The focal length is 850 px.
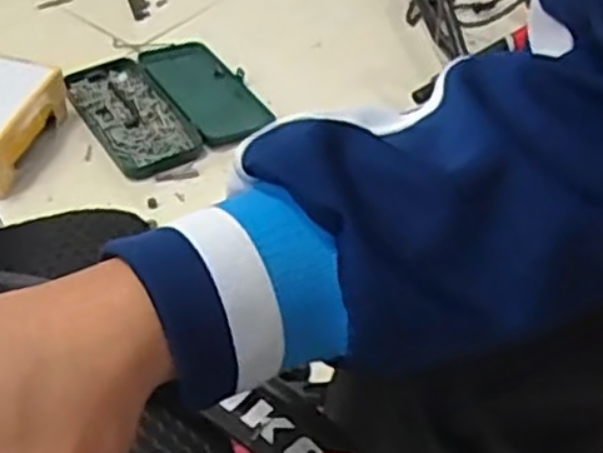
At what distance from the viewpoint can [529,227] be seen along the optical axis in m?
0.27

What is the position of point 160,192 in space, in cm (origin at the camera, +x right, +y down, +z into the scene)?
(-18.9, -4.6, 113.0)

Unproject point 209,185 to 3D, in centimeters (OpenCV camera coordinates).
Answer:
(-12.4, -5.5, 114.2)

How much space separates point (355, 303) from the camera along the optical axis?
25.9 centimetres

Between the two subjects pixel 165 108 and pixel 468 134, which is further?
pixel 165 108

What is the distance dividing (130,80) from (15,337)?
1.10m

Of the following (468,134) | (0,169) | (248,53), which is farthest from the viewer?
(248,53)

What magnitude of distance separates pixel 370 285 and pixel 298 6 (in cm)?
131.3

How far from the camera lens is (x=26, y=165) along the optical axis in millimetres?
1109

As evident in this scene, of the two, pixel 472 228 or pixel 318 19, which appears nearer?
pixel 472 228

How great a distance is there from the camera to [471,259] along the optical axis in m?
0.27

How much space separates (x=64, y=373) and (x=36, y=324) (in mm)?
16

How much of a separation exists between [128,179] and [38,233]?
71.7 centimetres

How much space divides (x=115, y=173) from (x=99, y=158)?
0.128ft

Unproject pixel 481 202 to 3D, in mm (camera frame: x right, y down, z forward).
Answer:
(55, -7, 267)

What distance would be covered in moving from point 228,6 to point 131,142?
1.345 ft

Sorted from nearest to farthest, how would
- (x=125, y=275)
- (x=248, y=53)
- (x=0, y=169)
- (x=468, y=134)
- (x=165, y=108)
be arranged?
(x=125, y=275)
(x=468, y=134)
(x=0, y=169)
(x=165, y=108)
(x=248, y=53)

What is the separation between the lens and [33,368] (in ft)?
0.71

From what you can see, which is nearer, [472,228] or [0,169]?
[472,228]

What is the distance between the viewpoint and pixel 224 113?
1249 mm

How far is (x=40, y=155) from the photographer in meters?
1.13

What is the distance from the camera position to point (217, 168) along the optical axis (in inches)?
45.85

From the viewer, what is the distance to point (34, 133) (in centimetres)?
112.4
